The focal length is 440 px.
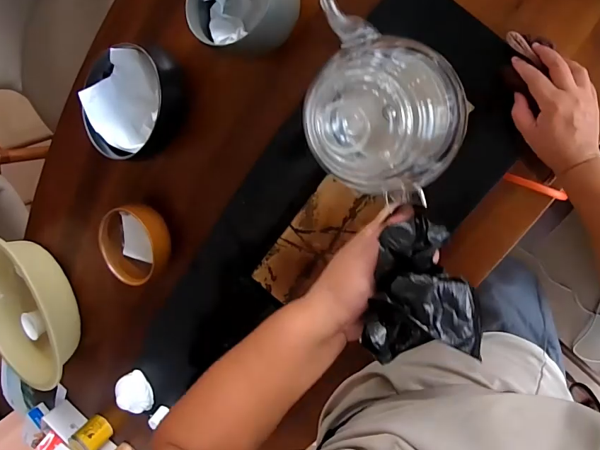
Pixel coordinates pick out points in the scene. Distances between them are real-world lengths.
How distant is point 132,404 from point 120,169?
44.1 cm

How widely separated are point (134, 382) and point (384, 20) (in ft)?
2.541

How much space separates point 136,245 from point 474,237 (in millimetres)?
557

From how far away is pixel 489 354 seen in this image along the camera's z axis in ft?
1.534

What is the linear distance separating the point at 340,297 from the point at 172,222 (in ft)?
1.419

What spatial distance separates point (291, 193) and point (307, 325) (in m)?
0.290

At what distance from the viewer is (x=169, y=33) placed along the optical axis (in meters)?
0.648

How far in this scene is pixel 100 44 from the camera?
0.706 m

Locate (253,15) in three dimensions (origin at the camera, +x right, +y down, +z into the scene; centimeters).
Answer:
(-7.6, -28.6, 55.9)

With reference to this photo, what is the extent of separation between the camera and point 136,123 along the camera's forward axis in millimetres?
668

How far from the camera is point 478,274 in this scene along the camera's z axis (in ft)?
1.823

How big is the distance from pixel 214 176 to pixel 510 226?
43.0 centimetres

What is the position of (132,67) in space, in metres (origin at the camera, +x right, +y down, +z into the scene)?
(-0.292, -0.250, 0.661)

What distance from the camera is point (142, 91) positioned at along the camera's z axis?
0.676m

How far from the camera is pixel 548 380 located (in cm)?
43.5

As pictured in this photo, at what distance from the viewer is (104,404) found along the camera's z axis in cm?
98.7

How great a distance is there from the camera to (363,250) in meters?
0.334

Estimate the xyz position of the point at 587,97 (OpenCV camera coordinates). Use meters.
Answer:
(0.308, -0.138, 0.385)
